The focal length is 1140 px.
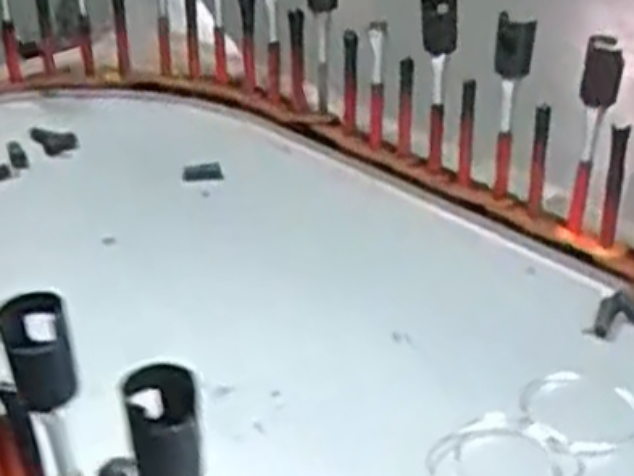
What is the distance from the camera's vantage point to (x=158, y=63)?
5.670ft

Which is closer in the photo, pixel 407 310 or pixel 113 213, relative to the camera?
pixel 407 310

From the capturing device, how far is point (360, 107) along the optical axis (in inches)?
56.61

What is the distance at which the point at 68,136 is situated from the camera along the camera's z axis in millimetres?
1462

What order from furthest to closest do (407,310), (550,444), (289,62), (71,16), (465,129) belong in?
(71,16) > (289,62) > (465,129) > (407,310) > (550,444)

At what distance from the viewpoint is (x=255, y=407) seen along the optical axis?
1.05 metres

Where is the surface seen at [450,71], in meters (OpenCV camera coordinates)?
(0.153, -0.191, 1.299)

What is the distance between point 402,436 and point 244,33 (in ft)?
2.40

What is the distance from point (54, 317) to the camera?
2.423ft

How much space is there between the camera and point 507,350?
108.6 cm

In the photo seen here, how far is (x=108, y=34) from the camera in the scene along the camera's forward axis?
1.66m

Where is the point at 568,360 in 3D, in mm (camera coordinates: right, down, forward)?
(241, 117, 1074)

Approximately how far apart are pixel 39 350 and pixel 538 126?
0.69 meters

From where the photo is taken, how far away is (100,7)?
1.63 meters

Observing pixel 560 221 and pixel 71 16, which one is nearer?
pixel 560 221

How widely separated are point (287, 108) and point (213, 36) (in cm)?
14.8

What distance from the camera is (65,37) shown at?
1.88 metres

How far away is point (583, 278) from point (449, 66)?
0.29 m

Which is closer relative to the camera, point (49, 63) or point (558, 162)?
point (558, 162)

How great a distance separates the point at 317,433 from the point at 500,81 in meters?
0.46

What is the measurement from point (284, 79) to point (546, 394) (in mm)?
694

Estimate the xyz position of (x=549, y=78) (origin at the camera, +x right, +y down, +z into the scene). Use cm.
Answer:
(25.2, -17.3, 122.0)

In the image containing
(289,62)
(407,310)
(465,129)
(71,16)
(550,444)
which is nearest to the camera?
(550,444)
